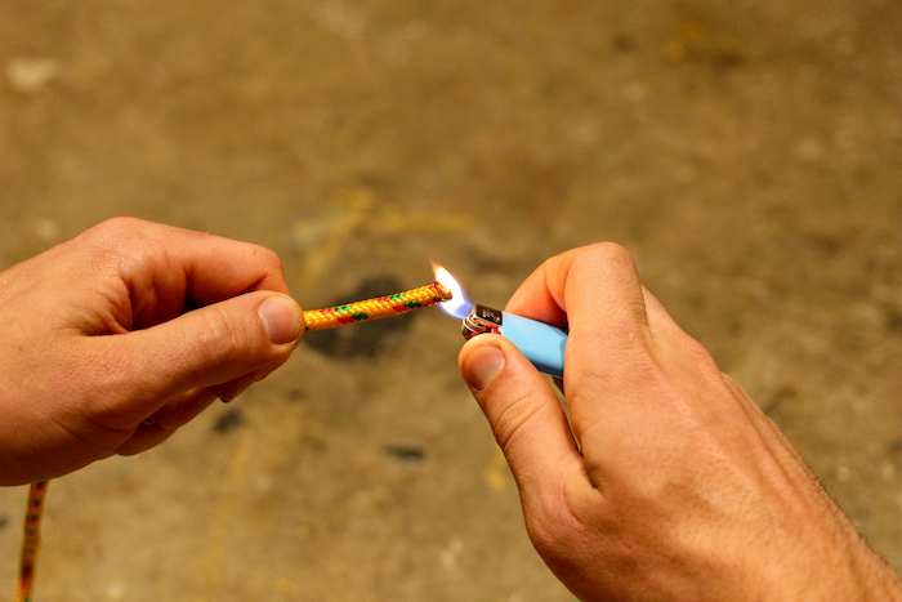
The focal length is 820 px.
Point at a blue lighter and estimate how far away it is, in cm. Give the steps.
Location: (521, 337)
Edges: (469, 313), (562, 355)
Size in the image = sqrt((562 - 469)^2 + (355 - 313)^2) = 102 px
Physical size: about 3.5 cm
Distance = focal length * physical size / size in the image = 820 * 3.5 / 102 = 28.1 cm
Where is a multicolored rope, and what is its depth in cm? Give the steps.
Location: (376, 307)
Edges: (304, 321), (450, 291)
Size in the image = sqrt((450 - 304)^2 + (321 - 291)^2) = 149 px
Physical size: about 5.5 cm
Distance = focal length * physical size / size in the image = 820 * 5.5 / 149 = 30.3 cm
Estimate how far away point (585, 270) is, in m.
0.283
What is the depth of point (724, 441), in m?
0.256
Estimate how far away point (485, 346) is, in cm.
27.4
